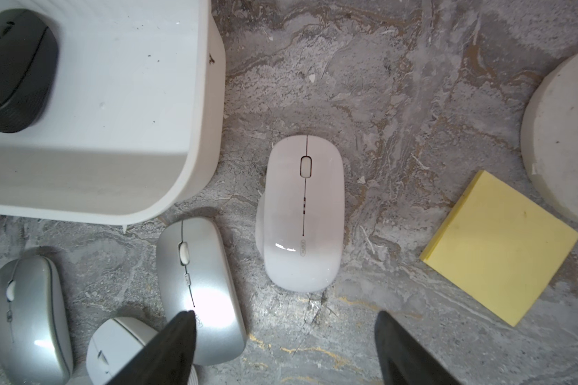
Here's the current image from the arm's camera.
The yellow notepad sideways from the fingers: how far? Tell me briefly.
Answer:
That's 0.152 m to the right.
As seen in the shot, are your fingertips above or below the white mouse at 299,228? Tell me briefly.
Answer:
In the shot, the fingertips are below the white mouse at 299,228.
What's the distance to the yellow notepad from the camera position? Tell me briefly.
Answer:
The camera is 0.168 m from the yellow notepad.
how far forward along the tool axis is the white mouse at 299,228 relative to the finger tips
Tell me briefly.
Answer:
Looks like 0.070 m.
